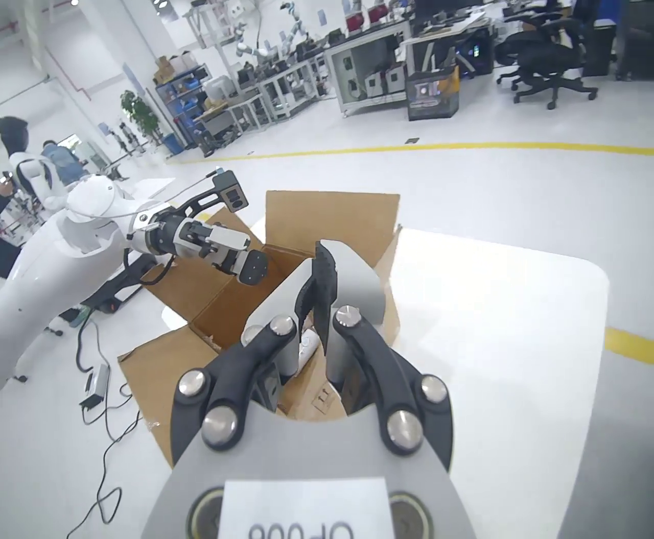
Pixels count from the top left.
Prompt: Is the spot at pixel (360, 40) farther from the camera than the spot at pixel (305, 123)?
Response: nope

Prompt: What's the difference between how far the spot at pixel (322, 174) is and how far the spot at pixel (470, 340) is from the camera?
Response: The spot at pixel (322, 174) sits 2.06 meters further back.

Prompt: How far does the spot at pixel (376, 261) lie from the point of view of this shot?
Response: Estimated at 0.37 meters.

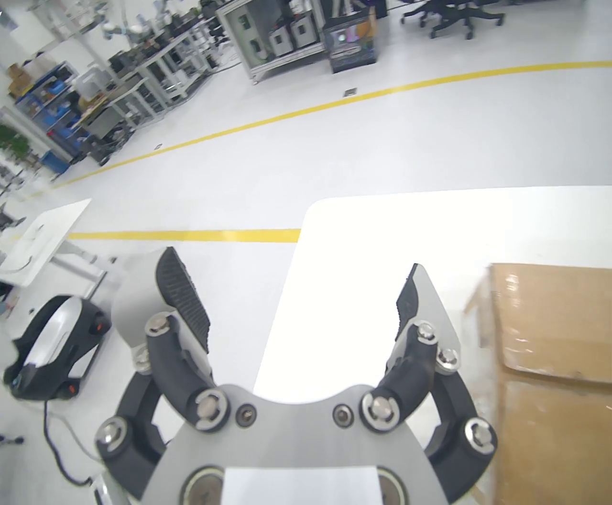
Prompt: Is the spot at pixel (312, 332) farther from the camera than the spot at pixel (447, 156)?
Response: nope

Prompt: How far does the spot at pixel (411, 191) lie from the point of view of this shot?
Response: Estimated at 1.25 meters.

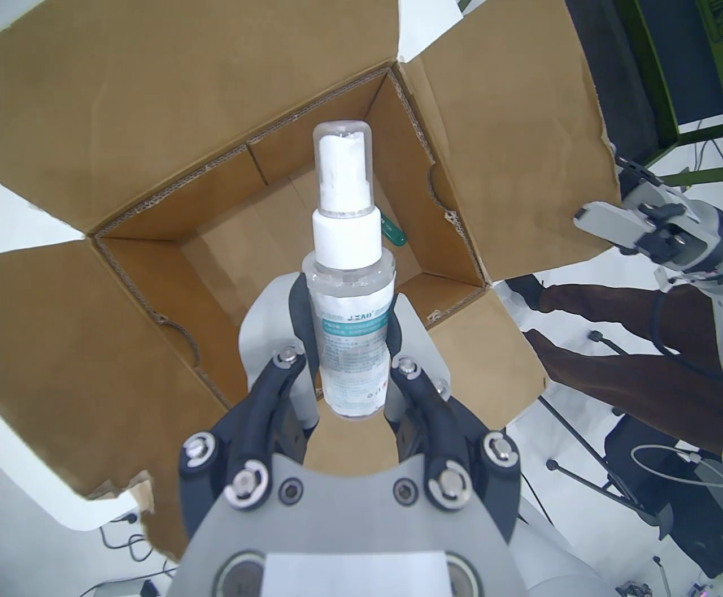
Prompt: Is the spot at pixel (85, 551) farther from the camera than the spot at pixel (283, 96)?
Response: yep

Prompt: How far does the spot at pixel (343, 191) lie from the point of view of this shot?
Response: Estimated at 0.09 meters.

